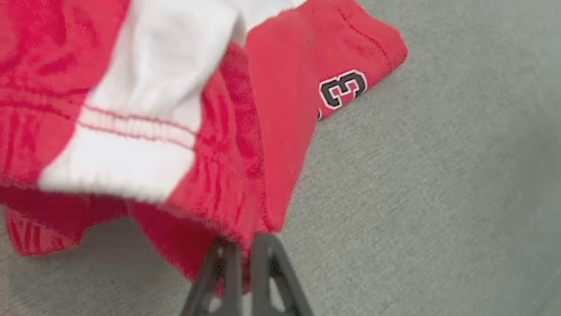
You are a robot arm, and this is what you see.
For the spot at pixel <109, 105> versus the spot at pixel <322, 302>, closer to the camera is the spot at pixel <109, 105>.
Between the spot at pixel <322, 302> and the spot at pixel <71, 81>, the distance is 15.7 cm.
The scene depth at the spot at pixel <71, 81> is 9.0 cm.
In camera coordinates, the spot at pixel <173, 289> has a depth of 18.7 cm.
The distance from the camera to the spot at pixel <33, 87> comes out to 8.9 cm.
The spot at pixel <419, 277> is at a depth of 24.4 cm.
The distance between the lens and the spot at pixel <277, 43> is 20.8 cm.
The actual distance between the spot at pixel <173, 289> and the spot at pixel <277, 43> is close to 10.9 cm.
